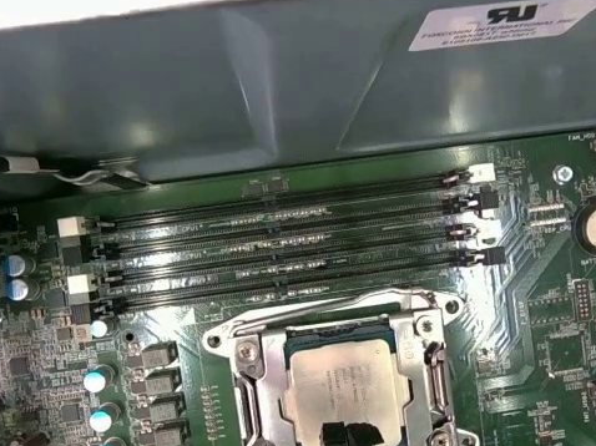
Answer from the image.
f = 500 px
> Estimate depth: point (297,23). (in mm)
77
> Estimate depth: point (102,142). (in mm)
141
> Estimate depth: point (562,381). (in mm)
192
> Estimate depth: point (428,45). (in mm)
90
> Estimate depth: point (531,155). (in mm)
196
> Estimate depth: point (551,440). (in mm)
190
